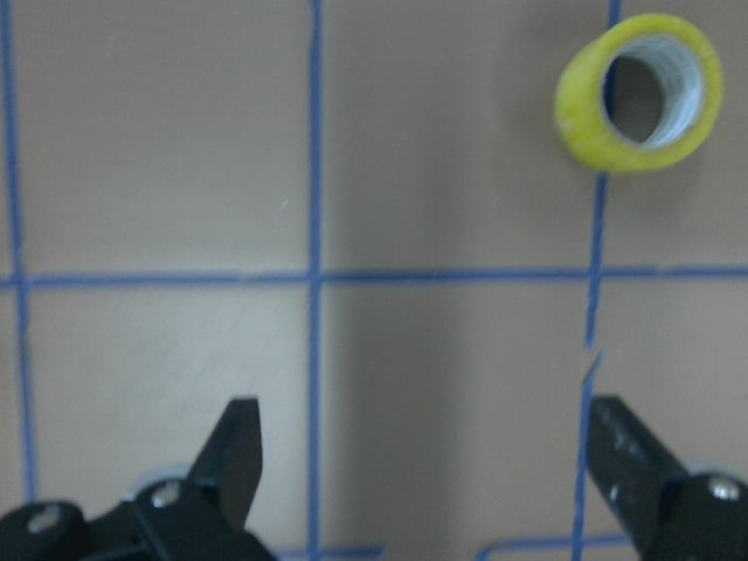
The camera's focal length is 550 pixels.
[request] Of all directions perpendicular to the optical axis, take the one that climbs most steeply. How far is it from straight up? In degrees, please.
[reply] approx. 83°
